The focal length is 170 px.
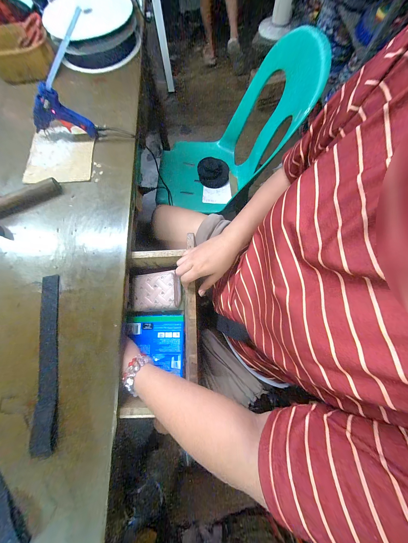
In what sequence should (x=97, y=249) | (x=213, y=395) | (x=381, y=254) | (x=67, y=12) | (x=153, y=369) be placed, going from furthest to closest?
(x=67, y=12) > (x=97, y=249) > (x=153, y=369) > (x=213, y=395) > (x=381, y=254)

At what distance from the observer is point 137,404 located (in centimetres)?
29.8

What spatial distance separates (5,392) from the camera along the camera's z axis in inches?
11.21

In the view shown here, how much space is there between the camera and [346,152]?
170 millimetres

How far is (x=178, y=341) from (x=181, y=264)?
0.543 ft

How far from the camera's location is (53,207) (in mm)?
379

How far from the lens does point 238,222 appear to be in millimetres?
324

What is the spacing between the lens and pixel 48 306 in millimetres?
326

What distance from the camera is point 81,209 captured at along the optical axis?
37.9cm

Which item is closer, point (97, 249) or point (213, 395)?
point (213, 395)

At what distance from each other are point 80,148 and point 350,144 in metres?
0.539

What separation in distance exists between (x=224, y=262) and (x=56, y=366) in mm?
341

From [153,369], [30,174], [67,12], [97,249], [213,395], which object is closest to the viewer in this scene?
[213,395]

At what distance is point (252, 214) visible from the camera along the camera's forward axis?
31.9 centimetres

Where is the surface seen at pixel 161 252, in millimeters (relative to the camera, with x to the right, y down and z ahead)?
(-90, -41, 370)

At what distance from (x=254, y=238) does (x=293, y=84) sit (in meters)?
0.736

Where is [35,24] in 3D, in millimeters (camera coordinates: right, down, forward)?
(-421, -618, 433)

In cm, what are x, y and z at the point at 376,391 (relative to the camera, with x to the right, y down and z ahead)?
(13.1, 9.1, 13.2)

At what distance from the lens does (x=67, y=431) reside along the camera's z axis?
267 mm

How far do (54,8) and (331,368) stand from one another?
43.61 inches

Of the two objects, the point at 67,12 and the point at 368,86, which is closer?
the point at 368,86

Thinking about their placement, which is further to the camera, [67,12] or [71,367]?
[67,12]

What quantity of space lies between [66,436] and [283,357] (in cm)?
34.5
